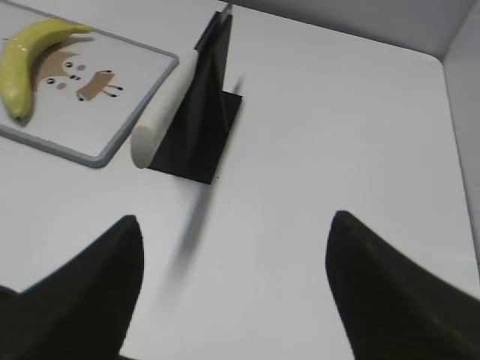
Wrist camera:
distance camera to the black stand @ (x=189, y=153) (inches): 15
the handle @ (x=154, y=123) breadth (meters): 0.02
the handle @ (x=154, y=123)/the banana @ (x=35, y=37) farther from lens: banana
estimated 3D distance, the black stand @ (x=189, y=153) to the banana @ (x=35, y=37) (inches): 11
